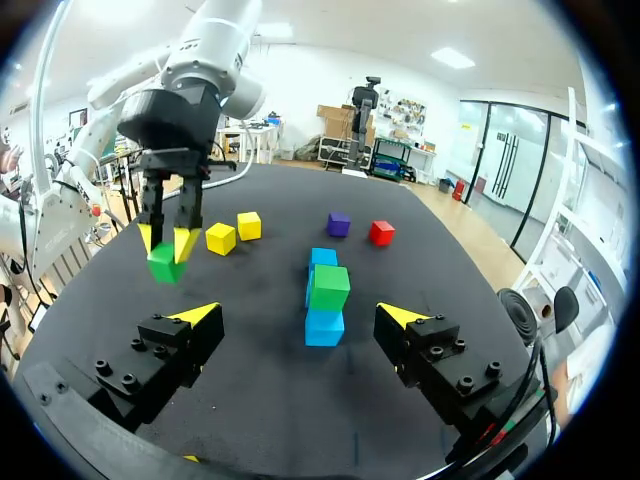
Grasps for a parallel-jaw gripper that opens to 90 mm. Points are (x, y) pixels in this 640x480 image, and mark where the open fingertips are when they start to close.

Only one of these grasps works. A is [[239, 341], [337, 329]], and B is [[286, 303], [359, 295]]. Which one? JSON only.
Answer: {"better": "B", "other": "misses"}

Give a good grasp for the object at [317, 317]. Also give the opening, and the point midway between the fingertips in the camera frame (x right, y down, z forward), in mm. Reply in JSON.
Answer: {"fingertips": [[297, 305], [353, 310]], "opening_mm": 52, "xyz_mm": [18, 69, 184]}

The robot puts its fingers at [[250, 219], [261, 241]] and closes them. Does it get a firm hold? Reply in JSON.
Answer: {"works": true}

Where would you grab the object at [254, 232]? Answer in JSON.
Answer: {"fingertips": [[231, 232], [265, 228]]}

